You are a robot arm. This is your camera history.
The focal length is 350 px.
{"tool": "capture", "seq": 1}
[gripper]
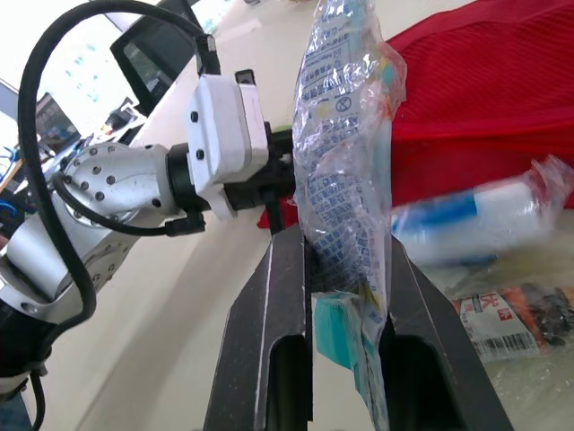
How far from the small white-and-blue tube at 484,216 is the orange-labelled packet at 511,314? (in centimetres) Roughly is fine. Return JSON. {"estimate_cm": 5}
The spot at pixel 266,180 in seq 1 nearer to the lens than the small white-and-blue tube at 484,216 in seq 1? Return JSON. {"estimate": false}
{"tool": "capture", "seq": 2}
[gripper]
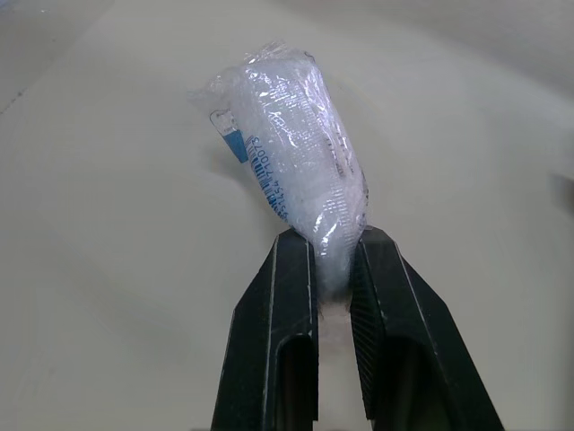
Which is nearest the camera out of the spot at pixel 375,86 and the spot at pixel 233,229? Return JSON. {"estimate": "spot at pixel 233,229"}
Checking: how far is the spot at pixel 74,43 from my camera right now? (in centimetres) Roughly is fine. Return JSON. {"estimate_cm": 12}
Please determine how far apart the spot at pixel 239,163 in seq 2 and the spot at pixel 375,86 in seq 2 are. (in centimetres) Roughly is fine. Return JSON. {"estimate_cm": 6}
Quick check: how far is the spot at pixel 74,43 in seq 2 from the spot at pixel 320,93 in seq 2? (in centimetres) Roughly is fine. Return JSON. {"estimate_cm": 9}
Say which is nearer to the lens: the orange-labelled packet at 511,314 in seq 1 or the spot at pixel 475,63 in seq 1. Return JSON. {"estimate": "orange-labelled packet at 511,314 in seq 1"}
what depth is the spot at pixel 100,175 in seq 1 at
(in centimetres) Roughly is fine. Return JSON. {"estimate_cm": 21}
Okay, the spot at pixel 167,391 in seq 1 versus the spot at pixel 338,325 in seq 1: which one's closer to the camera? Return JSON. {"estimate": "spot at pixel 338,325 in seq 1"}
